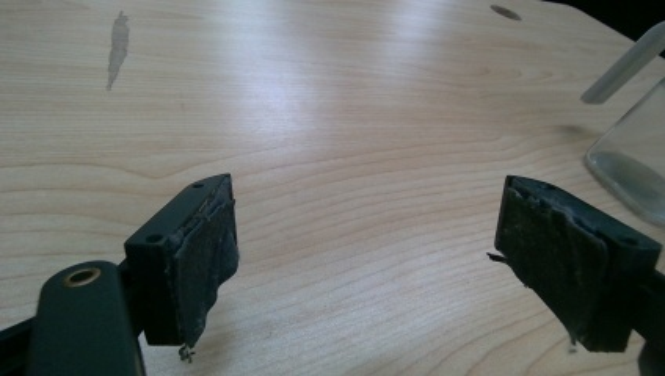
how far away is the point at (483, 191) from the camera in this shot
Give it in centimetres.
19.4 centimetres
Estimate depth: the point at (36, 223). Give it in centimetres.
11.9 centimetres
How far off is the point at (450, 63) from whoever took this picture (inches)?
12.1 inches
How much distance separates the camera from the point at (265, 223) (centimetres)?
14.4 centimetres
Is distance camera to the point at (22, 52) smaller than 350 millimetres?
yes
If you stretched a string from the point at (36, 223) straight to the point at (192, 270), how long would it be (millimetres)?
90 millimetres
